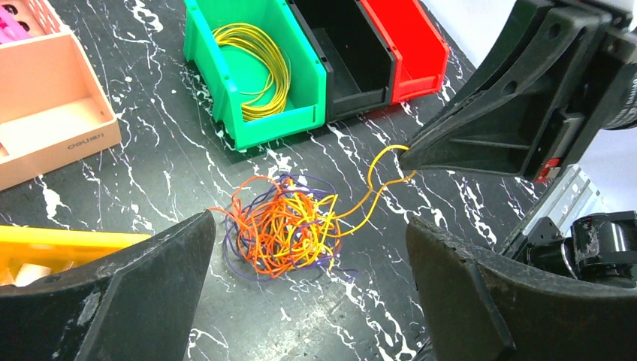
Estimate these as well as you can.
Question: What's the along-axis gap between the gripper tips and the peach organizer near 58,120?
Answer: 6.7 inches

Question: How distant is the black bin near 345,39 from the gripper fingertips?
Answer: 16.3 inches

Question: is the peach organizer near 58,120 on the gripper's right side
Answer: No

